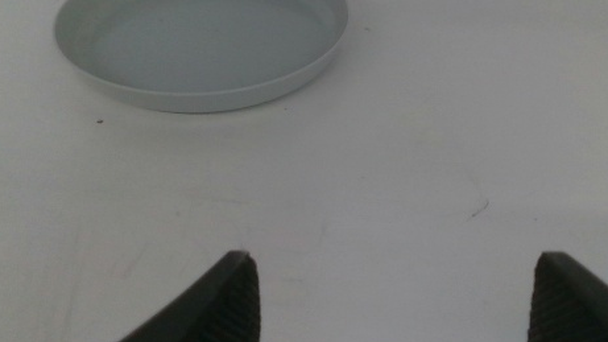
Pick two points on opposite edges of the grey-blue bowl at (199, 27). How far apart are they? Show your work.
Physical span: about 17.9 cm
Edge pixels: (54, 31), (343, 31)
Span in the image = 343 - 54 = 289 px
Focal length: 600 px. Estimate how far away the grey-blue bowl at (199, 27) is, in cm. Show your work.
Distance from the camera = focal length * physical span / span in the image = 600 * 17.9 / 289 = 37.2 cm
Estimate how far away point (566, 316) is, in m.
0.10
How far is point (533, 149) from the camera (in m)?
0.34
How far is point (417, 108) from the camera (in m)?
0.36
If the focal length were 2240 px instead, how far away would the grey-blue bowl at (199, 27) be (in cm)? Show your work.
Distance from the camera = focal length * physical span / span in the image = 2240 * 17.9 / 289 = 138.7 cm
